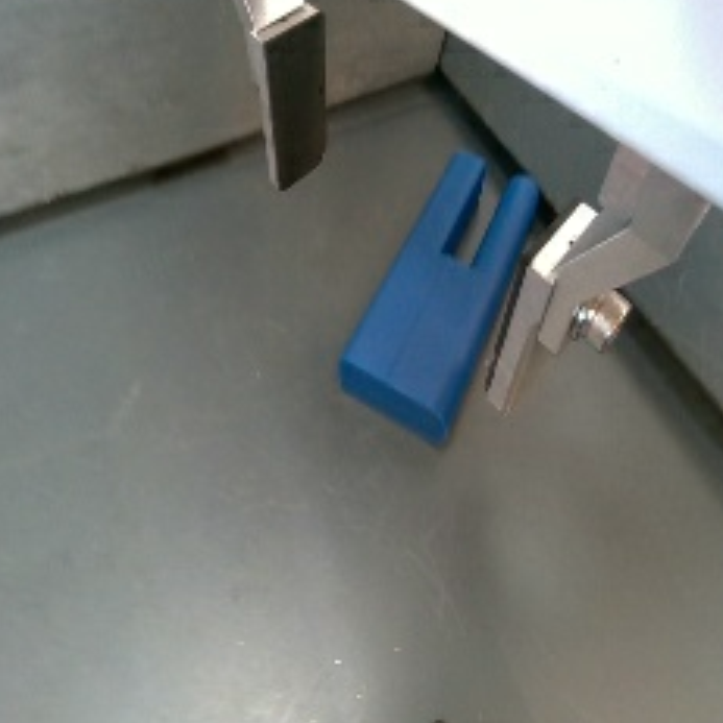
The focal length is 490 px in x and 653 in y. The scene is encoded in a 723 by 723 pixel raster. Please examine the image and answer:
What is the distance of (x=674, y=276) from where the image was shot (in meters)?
0.168

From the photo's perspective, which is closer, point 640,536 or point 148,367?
point 640,536

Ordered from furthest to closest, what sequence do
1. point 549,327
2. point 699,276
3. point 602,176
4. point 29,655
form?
point 602,176 > point 699,276 > point 29,655 > point 549,327

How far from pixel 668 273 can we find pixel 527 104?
8.6 centimetres

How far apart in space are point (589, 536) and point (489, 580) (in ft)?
0.109

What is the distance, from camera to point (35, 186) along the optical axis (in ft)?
0.693

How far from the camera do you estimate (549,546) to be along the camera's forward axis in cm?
14.6

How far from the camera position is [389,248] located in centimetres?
20.8

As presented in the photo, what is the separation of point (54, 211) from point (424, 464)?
0.186 m

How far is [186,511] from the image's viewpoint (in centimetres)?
15.3

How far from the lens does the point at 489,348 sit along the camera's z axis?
0.595ft

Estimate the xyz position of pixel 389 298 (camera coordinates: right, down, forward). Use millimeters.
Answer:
(10, -17, 173)

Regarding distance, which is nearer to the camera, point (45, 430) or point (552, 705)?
point (552, 705)

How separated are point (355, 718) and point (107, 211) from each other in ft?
0.629

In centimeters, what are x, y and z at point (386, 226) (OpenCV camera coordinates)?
(1.1, -4.4, 21.4)

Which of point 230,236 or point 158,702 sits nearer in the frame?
point 158,702

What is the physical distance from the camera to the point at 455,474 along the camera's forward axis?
15.8 centimetres

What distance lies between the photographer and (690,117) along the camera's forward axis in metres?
0.061

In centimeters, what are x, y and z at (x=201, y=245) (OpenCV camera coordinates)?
(-6.9, -3.7, 21.0)

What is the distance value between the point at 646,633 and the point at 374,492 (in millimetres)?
81

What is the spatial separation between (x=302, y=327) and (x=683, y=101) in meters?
0.142

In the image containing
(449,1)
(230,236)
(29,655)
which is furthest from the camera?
(230,236)

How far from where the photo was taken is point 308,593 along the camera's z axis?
0.141m
